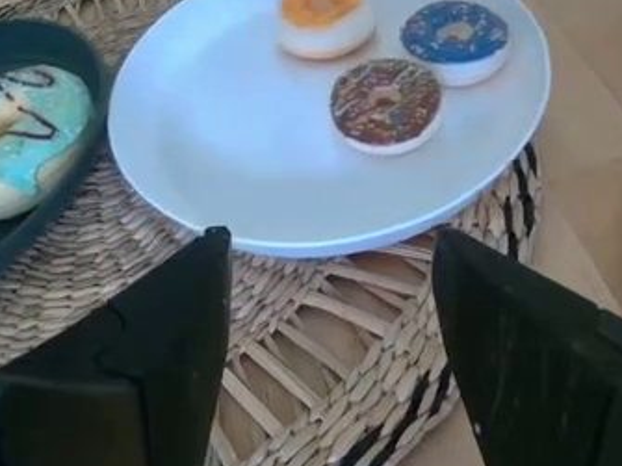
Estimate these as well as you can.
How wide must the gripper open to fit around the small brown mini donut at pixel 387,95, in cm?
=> 4.5 centimetres.
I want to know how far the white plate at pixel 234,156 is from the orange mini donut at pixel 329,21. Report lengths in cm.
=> 8.1 centimetres.
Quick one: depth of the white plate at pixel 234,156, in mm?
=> 273 millimetres.
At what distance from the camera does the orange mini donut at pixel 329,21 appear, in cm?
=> 29.0 centimetres.
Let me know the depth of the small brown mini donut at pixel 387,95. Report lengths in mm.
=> 261 millimetres.
